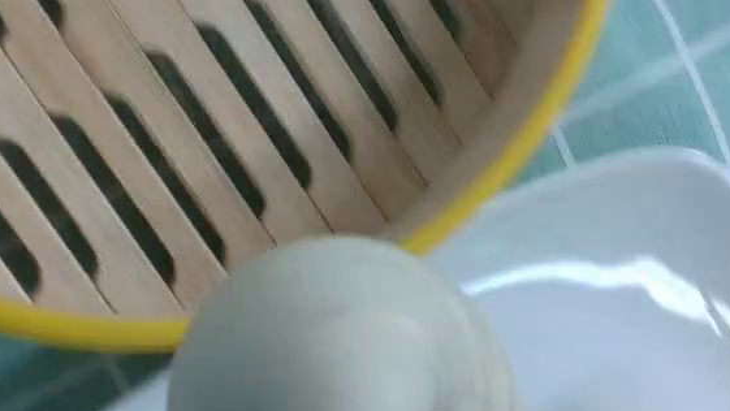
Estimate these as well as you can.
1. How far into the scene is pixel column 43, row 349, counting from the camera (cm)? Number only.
30.0
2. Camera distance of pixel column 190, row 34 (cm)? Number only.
28.6
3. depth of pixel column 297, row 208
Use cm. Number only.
29.2
